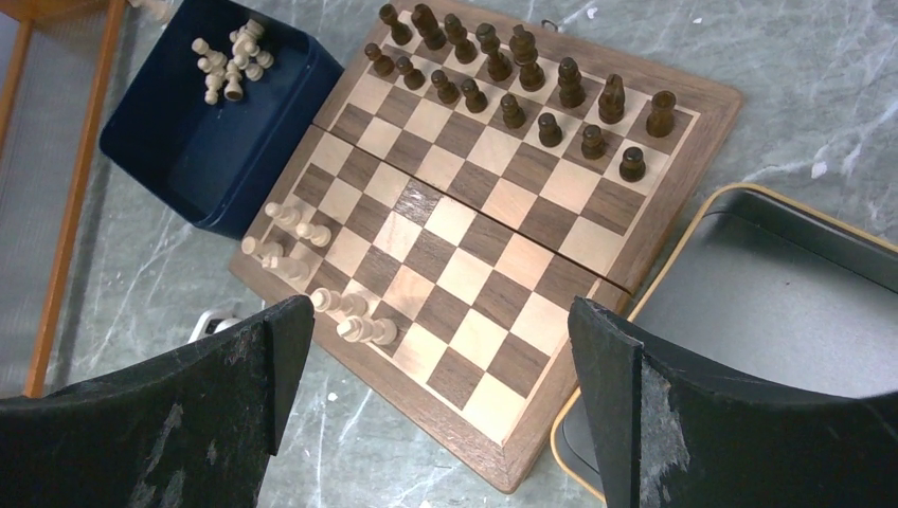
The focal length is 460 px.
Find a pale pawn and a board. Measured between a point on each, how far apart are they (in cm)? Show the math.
Pale pawn: at (316, 233), depth ≈ 34.5 cm
Board: at (403, 163), depth ≈ 35.0 cm
Difference in the image plane ≈ 8.5 cm
Depth difference = 35.0 - 34.5 = 0.5 cm
Total distance = √(difference in the image plane² + depth difference²) = √(8.5² + 0.5²) = 8.5 cm
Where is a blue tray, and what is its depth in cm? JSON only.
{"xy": [203, 152], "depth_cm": 46.1}
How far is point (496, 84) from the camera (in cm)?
34.0
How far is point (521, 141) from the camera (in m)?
0.32
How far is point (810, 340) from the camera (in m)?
0.26
